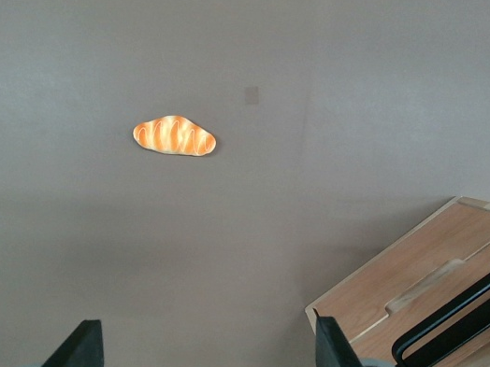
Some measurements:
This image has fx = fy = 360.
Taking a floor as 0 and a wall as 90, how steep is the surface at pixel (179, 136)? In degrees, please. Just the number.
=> 5
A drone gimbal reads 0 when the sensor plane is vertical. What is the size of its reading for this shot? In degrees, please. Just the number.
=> 83
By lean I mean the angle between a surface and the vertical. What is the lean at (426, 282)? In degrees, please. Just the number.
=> 0
